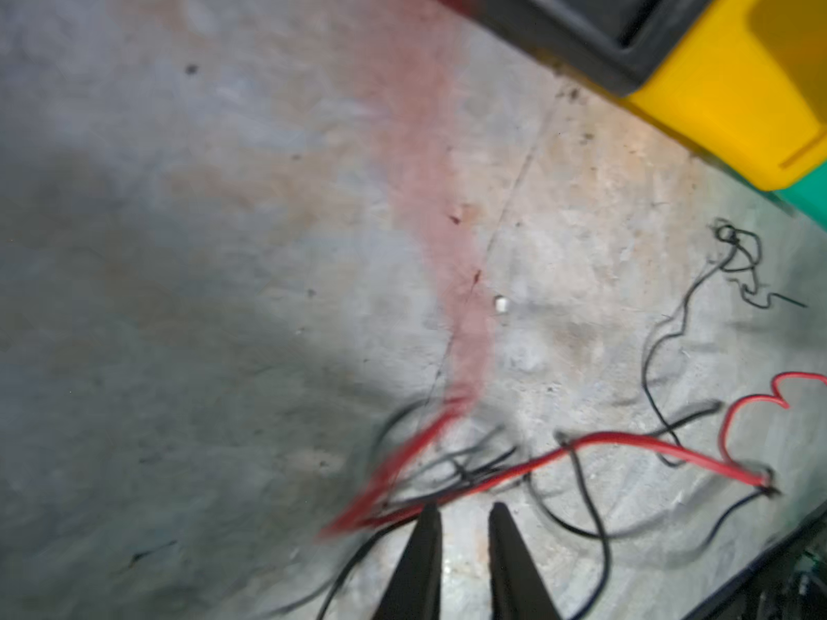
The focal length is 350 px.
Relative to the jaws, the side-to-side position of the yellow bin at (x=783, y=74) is 114 mm to the right.
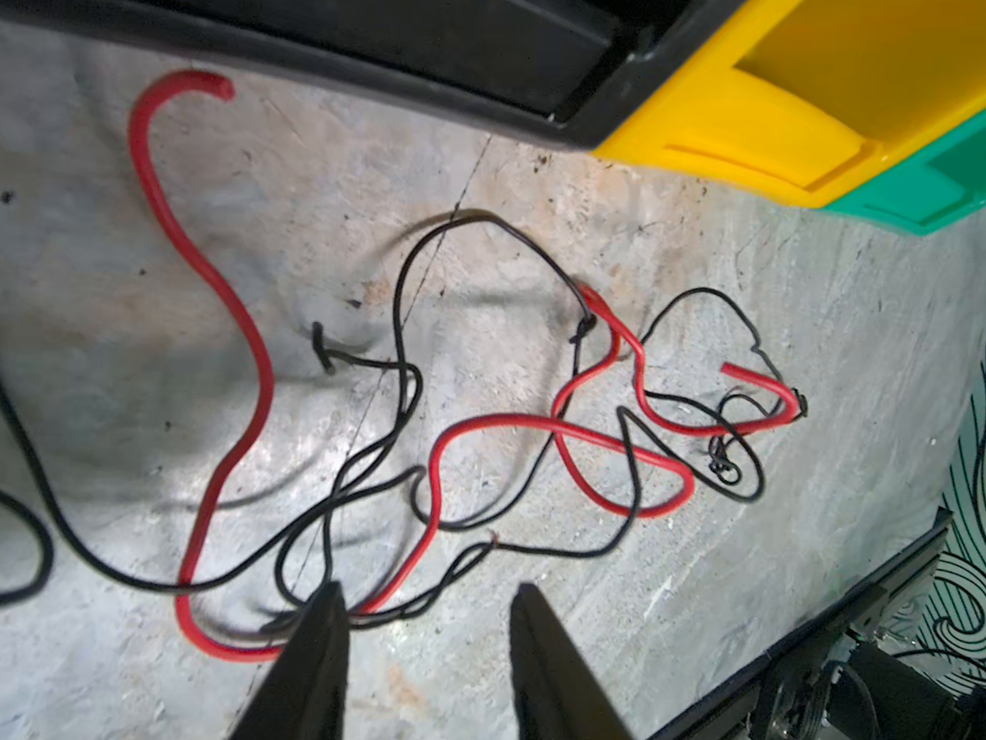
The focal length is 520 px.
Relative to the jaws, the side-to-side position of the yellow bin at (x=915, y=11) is 149 mm to the right.
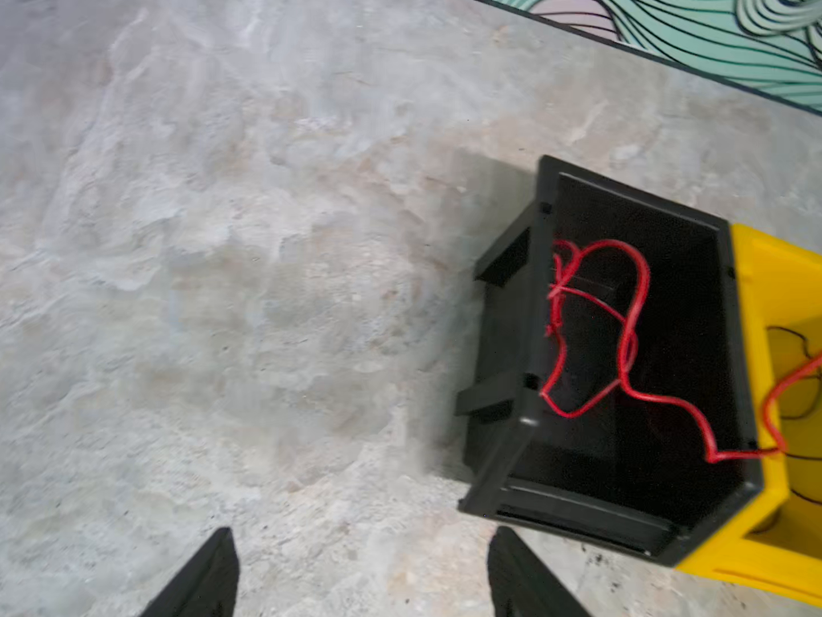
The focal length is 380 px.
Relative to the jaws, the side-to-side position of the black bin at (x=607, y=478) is 155 mm to the right.
